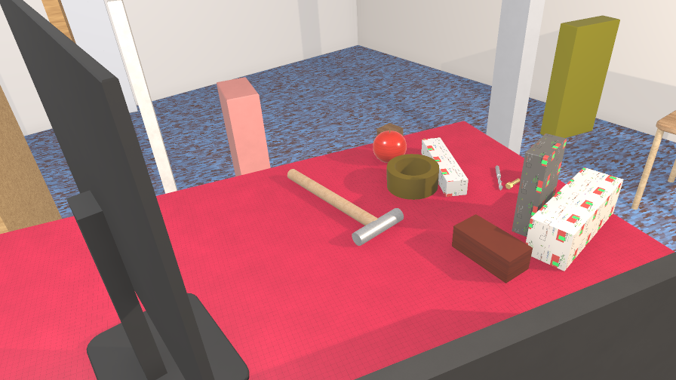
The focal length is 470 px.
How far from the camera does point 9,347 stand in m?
0.710

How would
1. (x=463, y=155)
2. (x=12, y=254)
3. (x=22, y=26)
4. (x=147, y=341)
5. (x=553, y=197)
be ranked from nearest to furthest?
1. (x=22, y=26)
2. (x=147, y=341)
3. (x=553, y=197)
4. (x=12, y=254)
5. (x=463, y=155)

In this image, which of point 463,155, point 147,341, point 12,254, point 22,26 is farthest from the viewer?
point 463,155

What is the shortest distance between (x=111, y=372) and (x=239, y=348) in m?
0.174

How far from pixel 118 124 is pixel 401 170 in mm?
840

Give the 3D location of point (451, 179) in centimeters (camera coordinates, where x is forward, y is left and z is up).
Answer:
(96.1, -23.1, 2.1)

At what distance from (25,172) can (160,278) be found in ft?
6.207

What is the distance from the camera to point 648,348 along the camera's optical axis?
423 millimetres

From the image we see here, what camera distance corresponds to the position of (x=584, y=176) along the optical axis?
2.867 feet

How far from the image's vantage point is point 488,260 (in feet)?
2.548

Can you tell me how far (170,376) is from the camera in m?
0.638

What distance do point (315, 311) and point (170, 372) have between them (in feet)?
0.725

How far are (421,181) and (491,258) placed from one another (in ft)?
0.787

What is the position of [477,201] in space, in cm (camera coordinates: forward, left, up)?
(95.7, -28.3, -2.4)

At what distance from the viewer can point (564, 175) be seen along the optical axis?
2.634 metres

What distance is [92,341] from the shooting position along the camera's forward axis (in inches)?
27.50

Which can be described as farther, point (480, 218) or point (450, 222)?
point (450, 222)

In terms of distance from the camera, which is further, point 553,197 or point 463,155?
point 463,155

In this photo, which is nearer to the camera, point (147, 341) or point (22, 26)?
point (22, 26)

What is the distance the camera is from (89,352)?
68.1cm

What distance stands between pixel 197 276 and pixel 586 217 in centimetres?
65.8

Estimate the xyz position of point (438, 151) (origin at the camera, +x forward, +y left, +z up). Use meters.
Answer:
(1.063, -0.226, 0.086)

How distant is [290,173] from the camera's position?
105.3 cm
